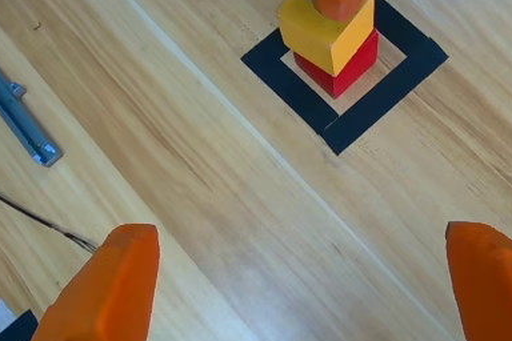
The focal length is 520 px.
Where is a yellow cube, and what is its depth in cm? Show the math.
Position in the image: (328, 41)
Edges: (281, 32), (369, 34)
Span in pixels = sqrt((369 - 281)^2 + (34 - 32)^2) = 88 px
Real span ≈ 5.2 cm
Distance = focal length * real span / span in pixels = 520 * 5.2 / 88 = 30.7 cm
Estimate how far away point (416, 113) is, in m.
0.35
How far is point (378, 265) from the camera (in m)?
0.33
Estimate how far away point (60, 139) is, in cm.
38.3
